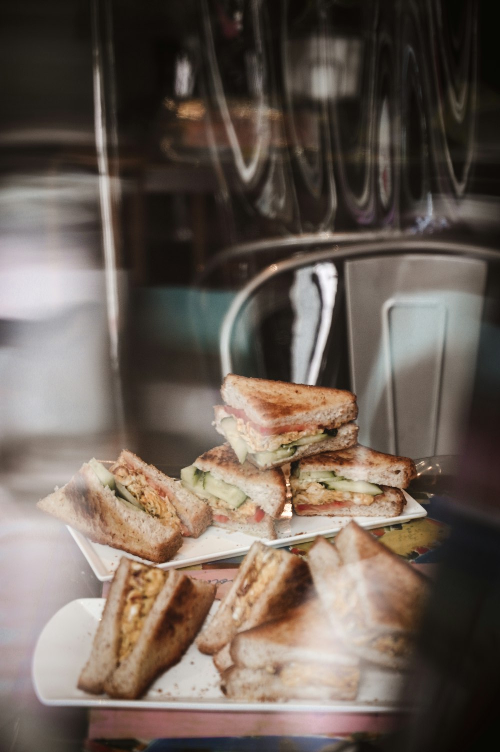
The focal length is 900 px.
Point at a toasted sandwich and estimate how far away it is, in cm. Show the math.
Pixel: (369, 596)
Opposite edges: (336, 537), (407, 665)
Apparent size = √((407 − 336)² + (665 − 537)²) = 146 px
True size ≈ 10.2 cm
Depth = focal length × true size / apparent size = 900 × 10.2 / 146 = 62.9 cm
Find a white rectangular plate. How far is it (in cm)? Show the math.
Pixel: (176, 682)
Opposite edges: (34, 655), (395, 706)
Apparent size = √((395 − 34)² + (706 − 655)²) = 365 px
True size ≈ 28.8 cm
Depth = focal length × true size / apparent size = 900 × 28.8 / 365 = 71.0 cm
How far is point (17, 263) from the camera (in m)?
0.939
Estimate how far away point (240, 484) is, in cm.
109.8
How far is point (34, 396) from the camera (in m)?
0.925
